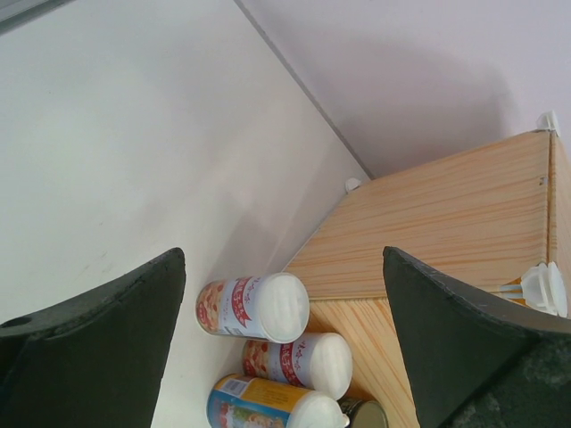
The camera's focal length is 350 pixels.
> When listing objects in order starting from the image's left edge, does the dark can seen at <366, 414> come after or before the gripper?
after
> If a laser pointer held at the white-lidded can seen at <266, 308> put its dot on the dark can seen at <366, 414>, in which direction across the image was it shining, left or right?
right
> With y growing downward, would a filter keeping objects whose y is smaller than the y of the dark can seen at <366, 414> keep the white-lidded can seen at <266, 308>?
yes
